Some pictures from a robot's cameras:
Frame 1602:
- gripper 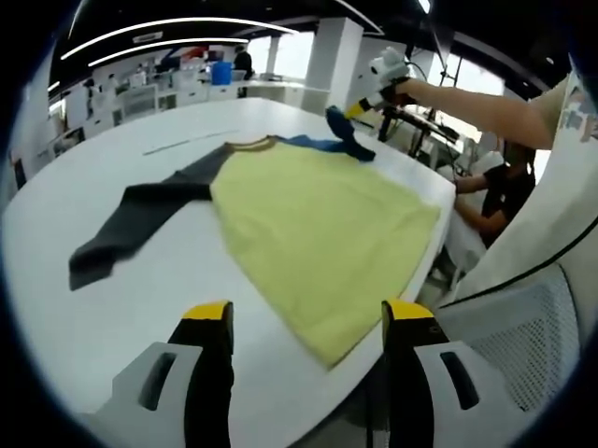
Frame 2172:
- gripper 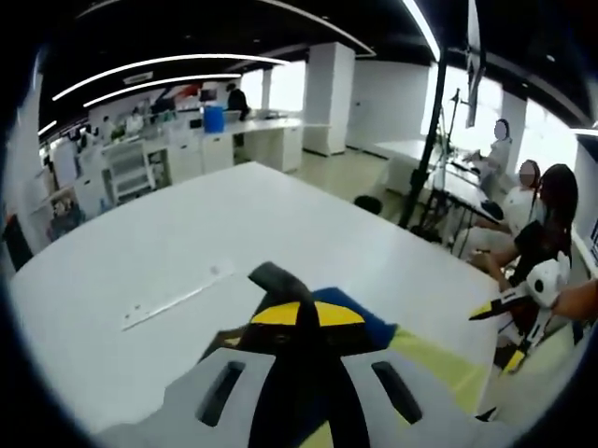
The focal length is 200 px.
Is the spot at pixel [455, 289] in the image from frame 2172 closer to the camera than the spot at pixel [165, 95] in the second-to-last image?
yes
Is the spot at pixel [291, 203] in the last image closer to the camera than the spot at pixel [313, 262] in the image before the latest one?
no
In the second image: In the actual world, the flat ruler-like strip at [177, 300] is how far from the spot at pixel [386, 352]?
1.2 ft
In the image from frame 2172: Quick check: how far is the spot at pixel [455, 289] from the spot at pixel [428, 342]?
0.6 ft
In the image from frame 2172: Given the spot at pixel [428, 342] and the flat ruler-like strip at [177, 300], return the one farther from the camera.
the flat ruler-like strip at [177, 300]
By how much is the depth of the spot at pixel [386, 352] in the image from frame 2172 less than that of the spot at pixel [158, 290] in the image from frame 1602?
0.3 ft
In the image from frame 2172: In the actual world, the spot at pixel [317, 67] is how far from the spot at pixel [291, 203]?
13.6 ft
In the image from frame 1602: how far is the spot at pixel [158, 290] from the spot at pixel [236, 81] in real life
11.6 ft
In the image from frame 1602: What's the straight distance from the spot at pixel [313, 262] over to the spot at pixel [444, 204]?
1.2 ft
